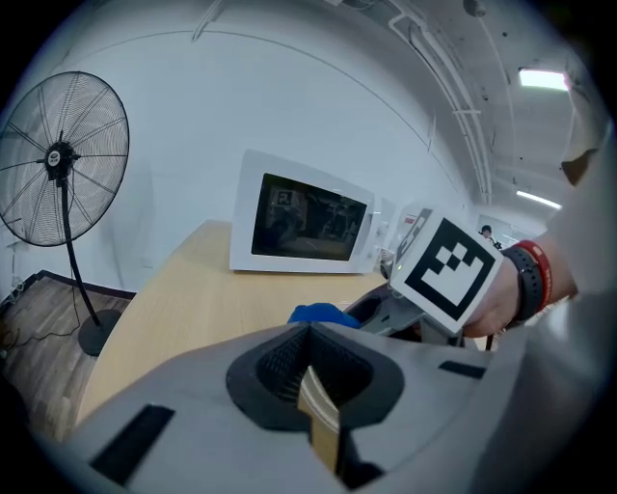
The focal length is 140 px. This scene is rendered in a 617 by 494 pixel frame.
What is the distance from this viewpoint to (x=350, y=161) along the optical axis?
108.2cm

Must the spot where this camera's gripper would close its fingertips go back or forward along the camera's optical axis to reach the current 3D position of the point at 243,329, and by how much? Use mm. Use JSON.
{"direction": "forward", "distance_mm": 72}

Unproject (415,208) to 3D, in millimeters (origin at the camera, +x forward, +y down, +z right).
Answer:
(1427, -469, 1219)

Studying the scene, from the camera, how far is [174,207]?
709mm

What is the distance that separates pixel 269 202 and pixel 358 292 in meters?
0.306

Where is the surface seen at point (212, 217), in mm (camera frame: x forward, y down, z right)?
(832, -208, -622)

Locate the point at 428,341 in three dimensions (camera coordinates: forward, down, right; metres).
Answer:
(0.079, 0.068, 0.089)

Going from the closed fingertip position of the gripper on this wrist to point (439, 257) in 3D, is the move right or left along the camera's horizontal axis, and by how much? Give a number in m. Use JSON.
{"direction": "right", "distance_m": 0.074}

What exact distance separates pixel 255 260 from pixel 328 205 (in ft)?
0.676

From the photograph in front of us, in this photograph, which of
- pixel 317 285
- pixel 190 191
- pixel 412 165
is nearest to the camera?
pixel 317 285

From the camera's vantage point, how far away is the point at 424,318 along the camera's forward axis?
7.8cm

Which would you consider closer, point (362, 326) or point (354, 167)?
point (362, 326)

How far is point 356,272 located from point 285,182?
33.6 centimetres

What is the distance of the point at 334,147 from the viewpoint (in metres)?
0.989

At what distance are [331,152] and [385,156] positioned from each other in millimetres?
631

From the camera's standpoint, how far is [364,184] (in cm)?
120.9

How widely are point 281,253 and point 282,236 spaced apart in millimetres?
39

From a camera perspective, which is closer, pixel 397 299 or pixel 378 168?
pixel 397 299

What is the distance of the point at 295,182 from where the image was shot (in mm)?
278

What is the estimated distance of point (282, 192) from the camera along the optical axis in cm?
27.7

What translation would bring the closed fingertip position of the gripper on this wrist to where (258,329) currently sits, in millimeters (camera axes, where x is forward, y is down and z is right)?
(80, 63, -80)

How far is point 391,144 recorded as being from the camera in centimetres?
117.5

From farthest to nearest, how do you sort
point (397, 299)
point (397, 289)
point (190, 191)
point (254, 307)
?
1. point (190, 191)
2. point (254, 307)
3. point (397, 299)
4. point (397, 289)

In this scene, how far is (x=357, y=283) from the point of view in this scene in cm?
41.8

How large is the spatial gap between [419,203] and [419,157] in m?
0.586

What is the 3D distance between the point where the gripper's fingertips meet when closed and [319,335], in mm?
22
